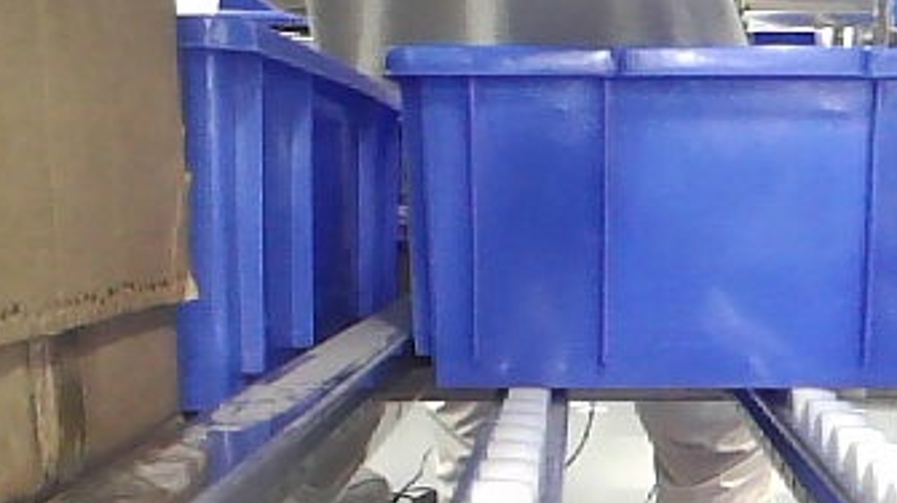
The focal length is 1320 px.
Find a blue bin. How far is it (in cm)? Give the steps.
Pixel: (643, 215)
Endpoints: (740, 49), (740, 386)
Size in the image = 386 - 49 = 337 px
Physical size: about 17.2 cm
Distance = focal length * physical size / size in the image = 1320 * 17.2 / 337 = 67.4 cm
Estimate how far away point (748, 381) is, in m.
0.697
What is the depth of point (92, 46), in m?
0.440
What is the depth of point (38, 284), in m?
0.407
